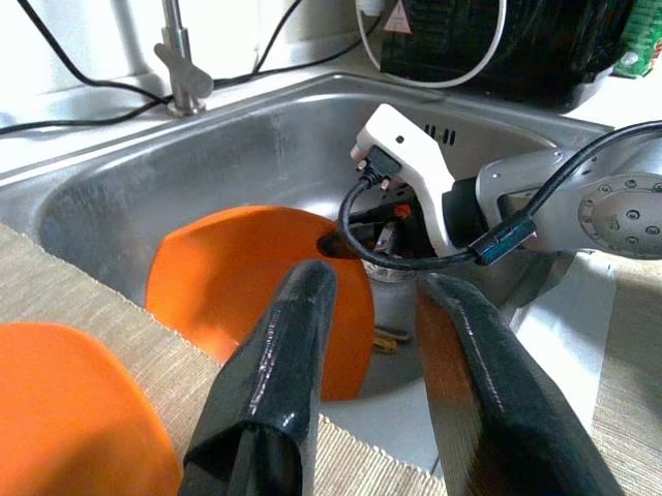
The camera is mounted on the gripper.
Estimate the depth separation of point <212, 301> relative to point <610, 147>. 13.5 centimetres
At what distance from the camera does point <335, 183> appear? 62.9 centimetres
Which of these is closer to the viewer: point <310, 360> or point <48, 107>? point <310, 360>
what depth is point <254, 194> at 54.1 centimetres
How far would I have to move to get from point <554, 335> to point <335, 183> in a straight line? 45.2 centimetres
